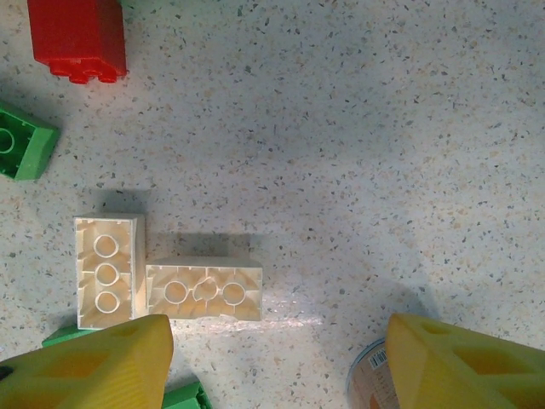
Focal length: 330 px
Is the surface at <121, 83> more distant from the camera than 100 mm?
[a] No
[b] Yes
Answer: b
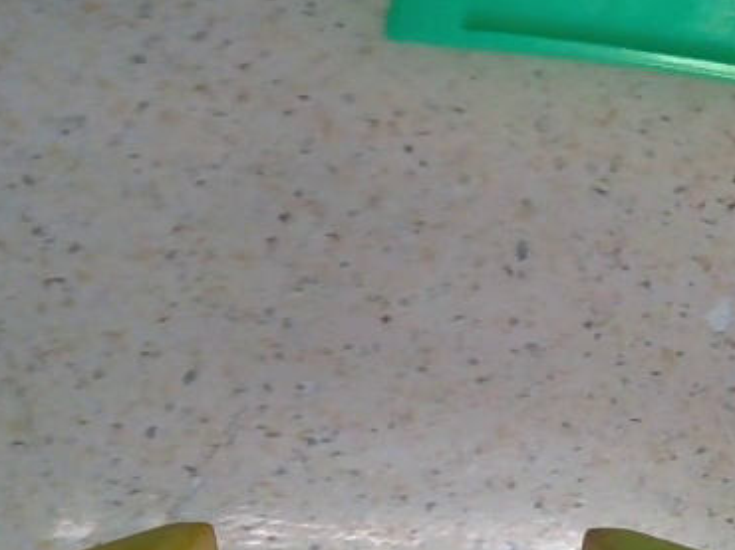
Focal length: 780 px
Is the surface at <56, 455> more distant from the camera than 100 mm?
[a] Yes
[b] No
Answer: a
